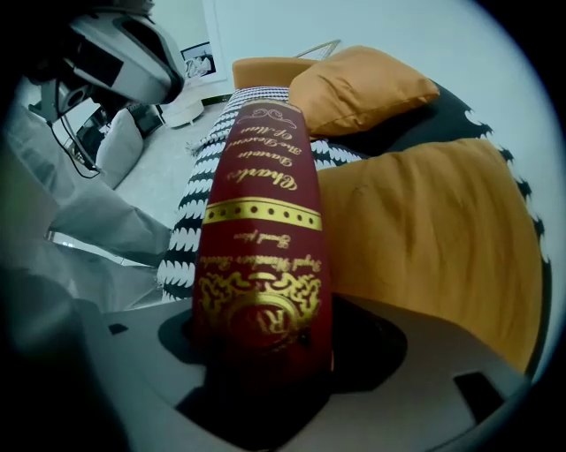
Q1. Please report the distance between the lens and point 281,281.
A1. about 0.066 m

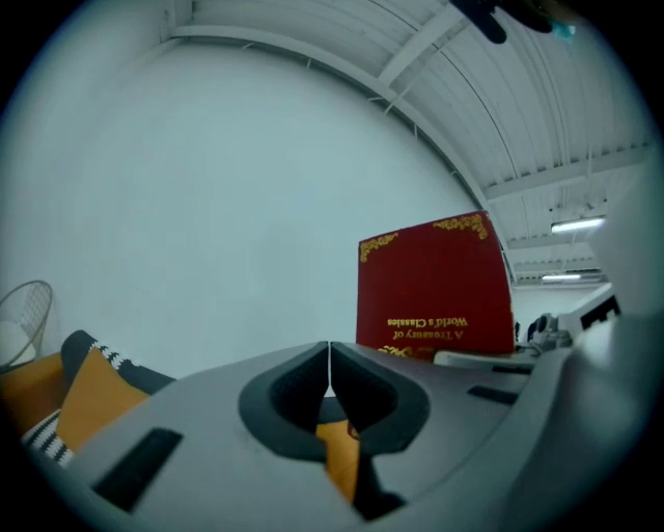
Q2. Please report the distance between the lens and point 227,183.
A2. about 0.506 m

